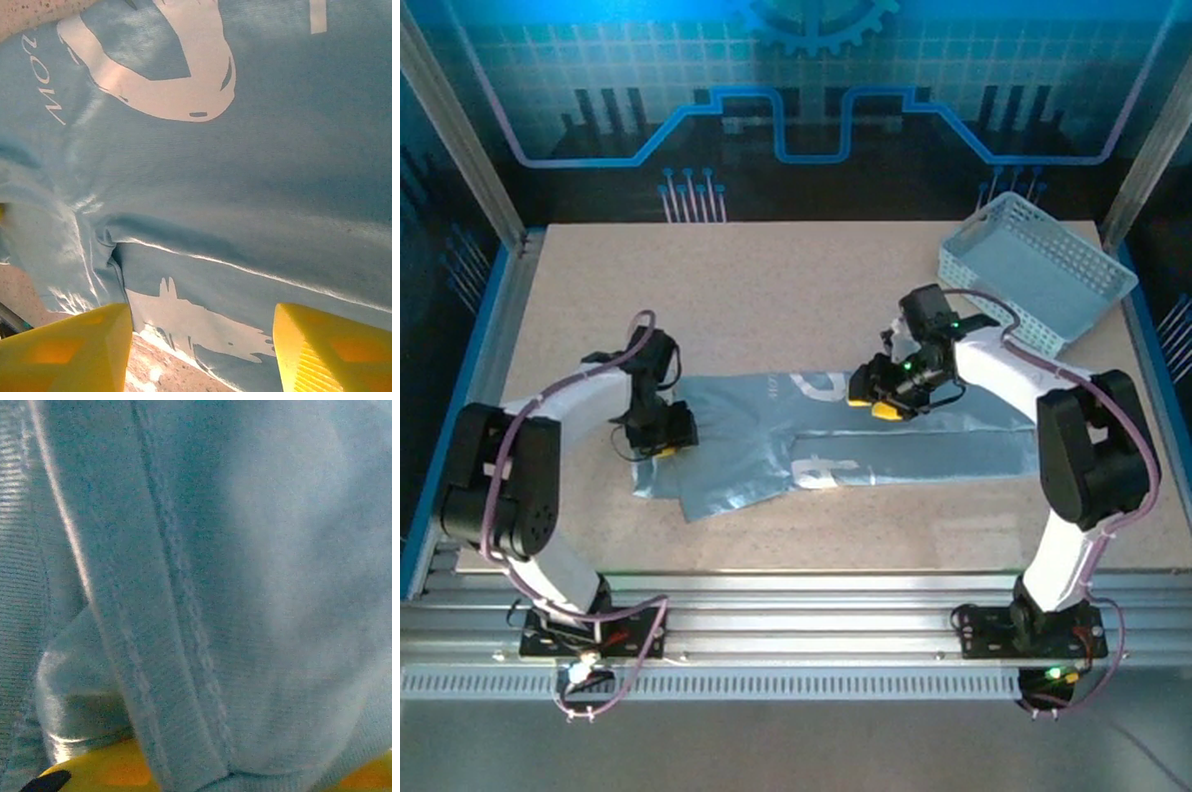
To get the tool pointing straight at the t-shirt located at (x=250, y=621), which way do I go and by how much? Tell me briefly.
Go 0.001 m right and 0.039 m up.

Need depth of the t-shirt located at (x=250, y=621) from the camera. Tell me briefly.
Around 0.071 m.

